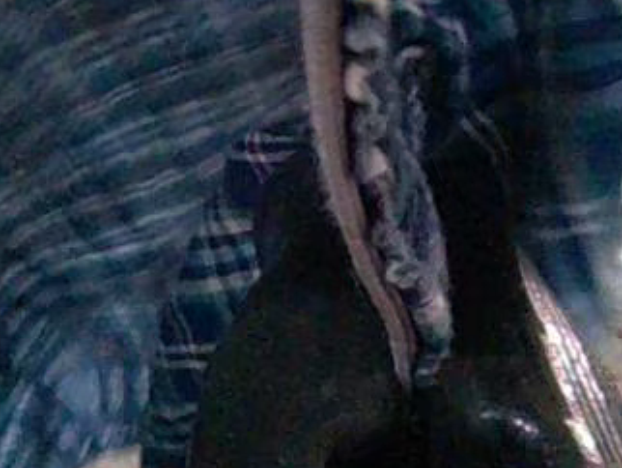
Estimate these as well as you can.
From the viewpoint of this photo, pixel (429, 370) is 6.1cm away.
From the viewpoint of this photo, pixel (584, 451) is 5.7cm away.
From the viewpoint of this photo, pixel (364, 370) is 6.1cm away.
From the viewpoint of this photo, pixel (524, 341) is 6.1cm away.
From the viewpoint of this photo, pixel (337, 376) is 6.0cm away.
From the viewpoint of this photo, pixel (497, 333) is 6.1cm away.
